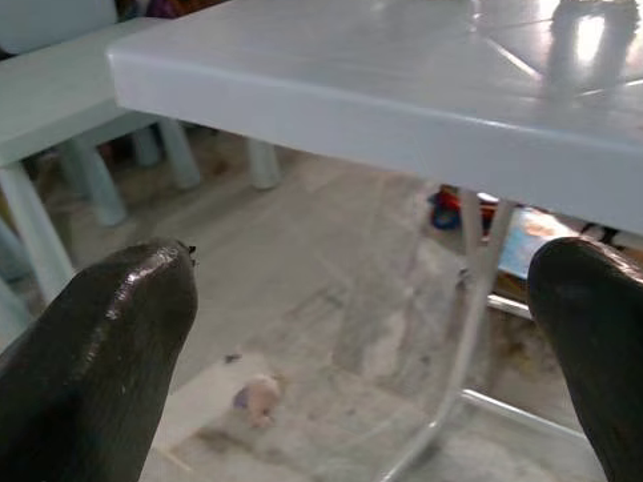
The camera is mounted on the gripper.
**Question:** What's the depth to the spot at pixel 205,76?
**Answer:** approx. 0.341 meters

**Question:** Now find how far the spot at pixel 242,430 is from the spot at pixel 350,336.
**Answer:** approx. 0.291 meters

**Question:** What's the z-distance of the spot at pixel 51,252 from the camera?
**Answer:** approx. 1.110 meters

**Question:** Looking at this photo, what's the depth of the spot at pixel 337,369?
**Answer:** approx. 1.076 meters

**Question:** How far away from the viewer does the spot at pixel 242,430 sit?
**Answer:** approx. 0.993 meters

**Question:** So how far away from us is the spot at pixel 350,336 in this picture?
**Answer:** approx. 1.141 meters

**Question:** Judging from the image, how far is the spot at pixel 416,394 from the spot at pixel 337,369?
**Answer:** approx. 0.161 meters

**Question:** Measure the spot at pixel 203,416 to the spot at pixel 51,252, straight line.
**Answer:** approx. 0.454 meters

